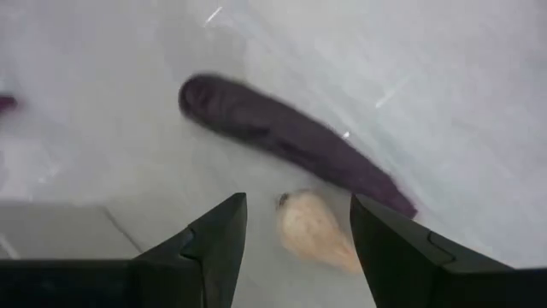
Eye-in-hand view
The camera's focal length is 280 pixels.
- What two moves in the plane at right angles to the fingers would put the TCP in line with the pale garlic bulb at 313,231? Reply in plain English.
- Needs 1.1 centimeters to the right and 3.7 centimeters down to point at the pale garlic bulb at 313,231.
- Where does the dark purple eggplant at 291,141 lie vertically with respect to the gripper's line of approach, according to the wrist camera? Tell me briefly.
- That's 0.6 centimeters up, gripper frame.
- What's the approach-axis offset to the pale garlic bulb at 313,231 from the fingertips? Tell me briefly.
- 3.3 centimeters in the pointing direction.
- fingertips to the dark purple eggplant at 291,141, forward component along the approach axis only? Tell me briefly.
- Looks like 6.1 centimeters.
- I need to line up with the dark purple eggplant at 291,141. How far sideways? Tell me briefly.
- Best guess: 0.1 centimeters to the left.
